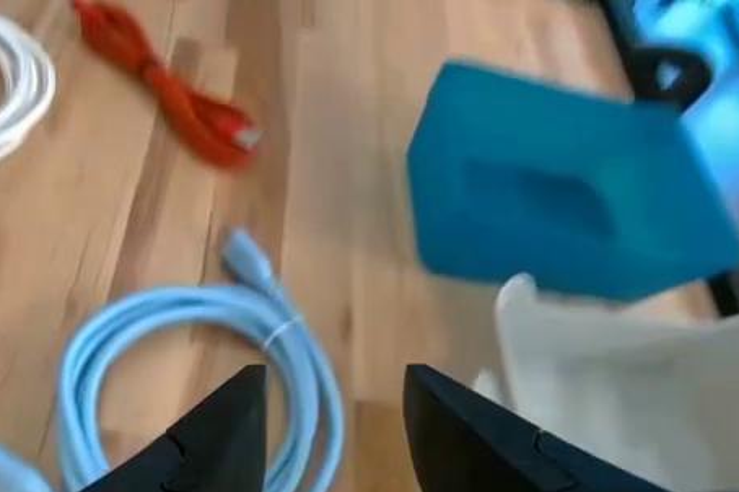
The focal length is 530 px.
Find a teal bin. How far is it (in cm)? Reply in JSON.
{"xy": [564, 193], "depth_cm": 38.6}
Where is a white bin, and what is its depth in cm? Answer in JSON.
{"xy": [668, 396], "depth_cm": 31.3}
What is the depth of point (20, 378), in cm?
23.5
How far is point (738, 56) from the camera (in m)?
2.486
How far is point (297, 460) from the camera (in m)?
0.229
